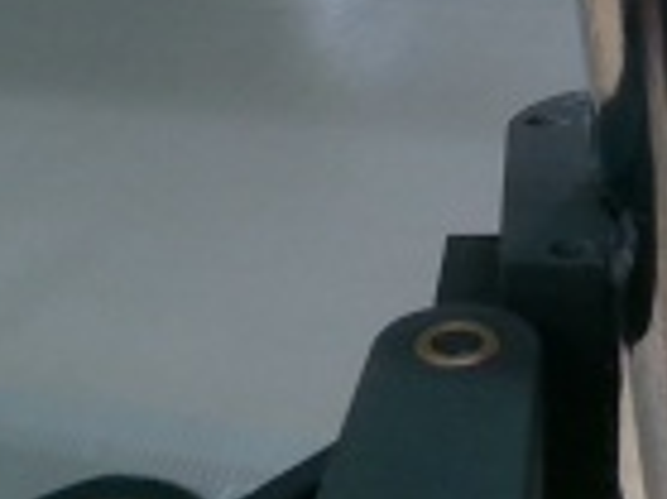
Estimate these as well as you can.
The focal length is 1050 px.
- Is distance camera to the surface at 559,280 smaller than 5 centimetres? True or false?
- false
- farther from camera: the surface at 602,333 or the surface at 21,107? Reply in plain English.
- Depth comparison of the surface at 602,333 and the surface at 21,107: the farther is the surface at 21,107.
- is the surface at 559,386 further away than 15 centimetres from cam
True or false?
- false
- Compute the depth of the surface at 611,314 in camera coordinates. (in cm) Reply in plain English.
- Along the camera's viewing axis, the surface at 611,314 is 7.6 centimetres out.
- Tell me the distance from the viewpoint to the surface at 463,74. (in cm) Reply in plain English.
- The depth of the surface at 463,74 is 28.0 centimetres.
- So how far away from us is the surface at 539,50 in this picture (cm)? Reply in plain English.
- The z-distance from the camera to the surface at 539,50 is 27.8 centimetres.
